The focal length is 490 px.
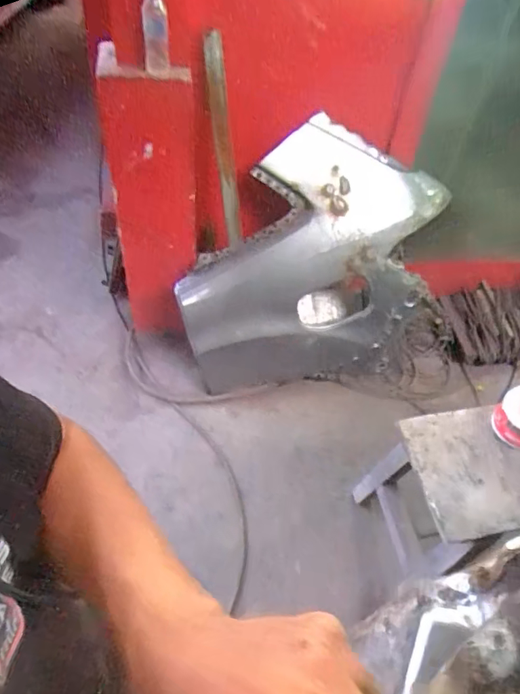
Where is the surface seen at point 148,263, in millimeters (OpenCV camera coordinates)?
(-369, -276, 1626)

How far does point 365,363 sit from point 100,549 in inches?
56.94

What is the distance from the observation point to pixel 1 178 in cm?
240.9

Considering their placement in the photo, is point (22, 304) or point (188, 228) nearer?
point (188, 228)

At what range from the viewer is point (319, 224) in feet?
4.997

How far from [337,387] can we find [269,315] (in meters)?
0.359

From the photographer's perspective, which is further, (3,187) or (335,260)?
(3,187)

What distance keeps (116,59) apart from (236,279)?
675 mm

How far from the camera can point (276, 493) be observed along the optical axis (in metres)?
1.568

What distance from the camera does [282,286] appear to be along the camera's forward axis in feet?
5.278

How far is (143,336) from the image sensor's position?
1.780 meters

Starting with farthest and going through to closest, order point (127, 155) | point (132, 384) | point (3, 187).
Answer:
1. point (3, 187)
2. point (132, 384)
3. point (127, 155)

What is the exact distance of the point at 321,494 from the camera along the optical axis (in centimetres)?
154.3

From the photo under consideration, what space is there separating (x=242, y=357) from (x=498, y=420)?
89.9 centimetres

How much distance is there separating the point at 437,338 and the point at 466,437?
3.047ft

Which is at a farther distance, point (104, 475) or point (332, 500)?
point (332, 500)

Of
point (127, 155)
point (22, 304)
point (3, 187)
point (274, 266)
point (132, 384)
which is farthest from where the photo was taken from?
point (3, 187)

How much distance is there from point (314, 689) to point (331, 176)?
1499mm

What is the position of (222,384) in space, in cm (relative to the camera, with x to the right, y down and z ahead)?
(-13.1, 13.0, 168.9)

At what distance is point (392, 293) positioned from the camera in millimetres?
1590

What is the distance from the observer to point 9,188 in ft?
7.879

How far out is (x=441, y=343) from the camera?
6.088 ft

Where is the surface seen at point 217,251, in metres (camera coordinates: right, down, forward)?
(-0.131, -0.298, 1.532)
